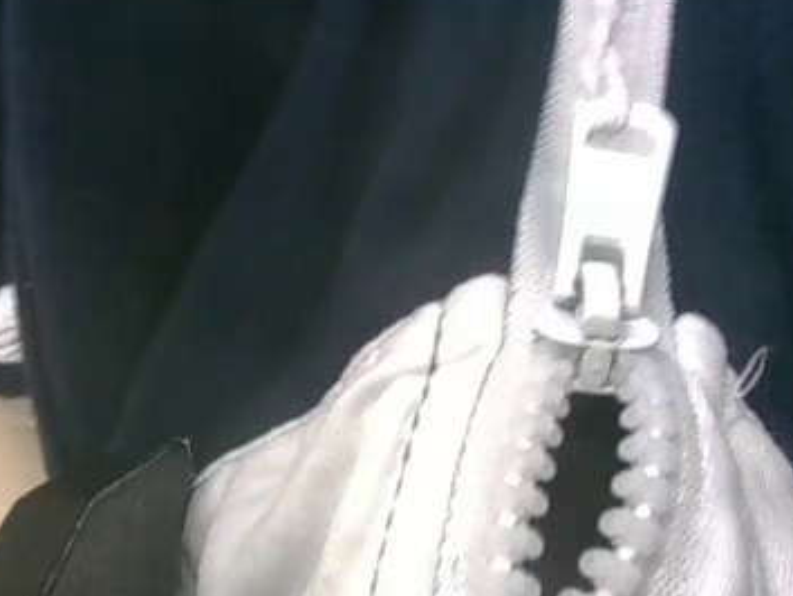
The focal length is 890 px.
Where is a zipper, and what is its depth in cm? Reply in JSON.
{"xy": [588, 319], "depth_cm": 7.9}
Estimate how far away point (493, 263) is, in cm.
9.5
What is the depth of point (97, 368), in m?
0.10
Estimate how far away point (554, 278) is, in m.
0.08
